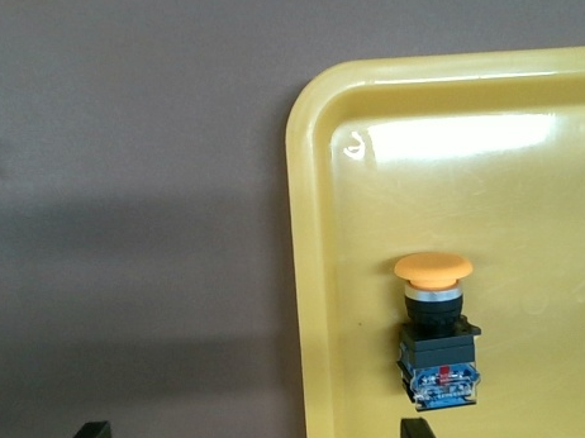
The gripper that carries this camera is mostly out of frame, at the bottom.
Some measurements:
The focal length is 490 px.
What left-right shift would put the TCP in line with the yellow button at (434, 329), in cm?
8.7 cm right, more or less.
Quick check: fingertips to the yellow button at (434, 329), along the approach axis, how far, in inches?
3.5 in forward.
